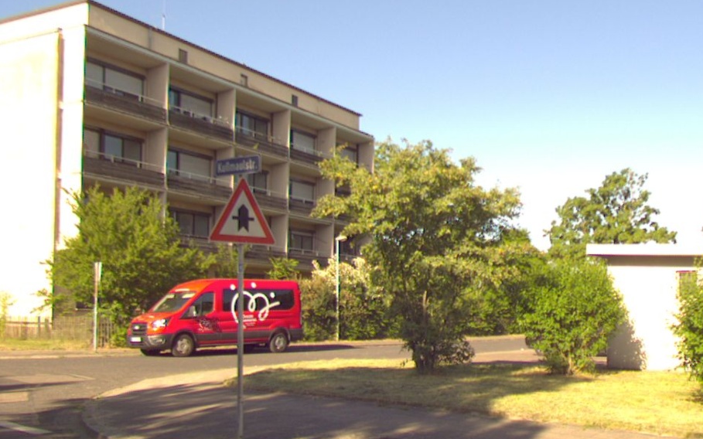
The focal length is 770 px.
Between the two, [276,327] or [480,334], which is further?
[276,327]

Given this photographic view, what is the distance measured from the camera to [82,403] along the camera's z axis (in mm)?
13445

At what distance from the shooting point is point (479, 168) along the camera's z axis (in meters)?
14.1

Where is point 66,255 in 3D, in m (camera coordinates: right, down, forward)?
(-9.64, 1.25, 27.75)

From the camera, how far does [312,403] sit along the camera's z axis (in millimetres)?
11662

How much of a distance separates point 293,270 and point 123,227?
15.5m

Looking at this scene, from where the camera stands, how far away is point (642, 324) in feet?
52.7

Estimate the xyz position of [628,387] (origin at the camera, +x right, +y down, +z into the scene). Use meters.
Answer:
(4.80, 2.82, 12.75)

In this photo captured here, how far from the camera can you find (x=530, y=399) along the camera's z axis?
10.7 meters

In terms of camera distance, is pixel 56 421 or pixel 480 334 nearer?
pixel 56 421

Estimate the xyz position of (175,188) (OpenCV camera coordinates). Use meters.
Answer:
(-7.72, -1.31, 35.92)

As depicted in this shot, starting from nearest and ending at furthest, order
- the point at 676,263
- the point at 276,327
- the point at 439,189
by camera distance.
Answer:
the point at 439,189 < the point at 676,263 < the point at 276,327

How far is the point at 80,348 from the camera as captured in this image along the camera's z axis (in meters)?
26.4

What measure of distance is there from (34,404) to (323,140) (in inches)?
1346

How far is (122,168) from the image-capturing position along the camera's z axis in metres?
33.5

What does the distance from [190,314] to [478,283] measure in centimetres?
1231

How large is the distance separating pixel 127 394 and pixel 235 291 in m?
11.4

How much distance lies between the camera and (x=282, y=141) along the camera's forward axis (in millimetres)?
42696

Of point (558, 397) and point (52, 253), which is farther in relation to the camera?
point (52, 253)

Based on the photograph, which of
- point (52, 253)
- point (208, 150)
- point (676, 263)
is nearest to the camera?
point (676, 263)

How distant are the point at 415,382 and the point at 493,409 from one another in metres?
3.98

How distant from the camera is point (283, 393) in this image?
12.9 meters

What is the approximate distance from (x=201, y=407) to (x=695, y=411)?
23.2 ft
